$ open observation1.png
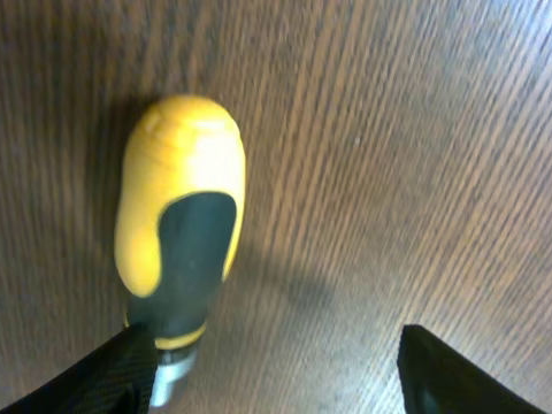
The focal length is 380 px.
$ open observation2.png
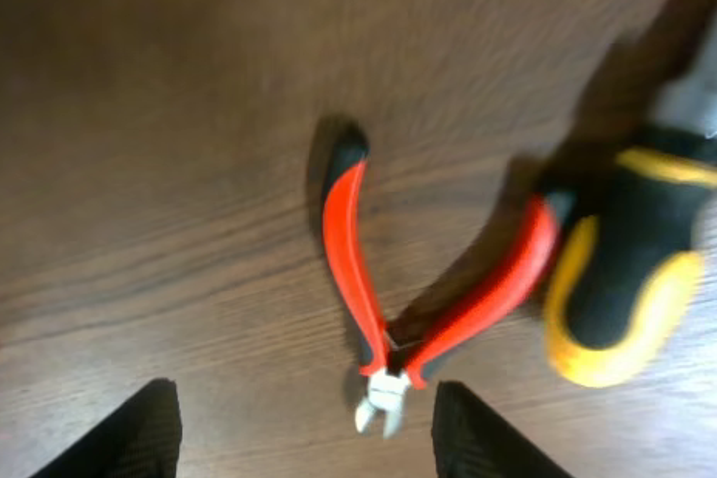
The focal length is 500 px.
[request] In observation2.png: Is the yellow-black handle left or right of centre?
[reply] Right.
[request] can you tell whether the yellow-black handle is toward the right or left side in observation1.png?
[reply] Left.
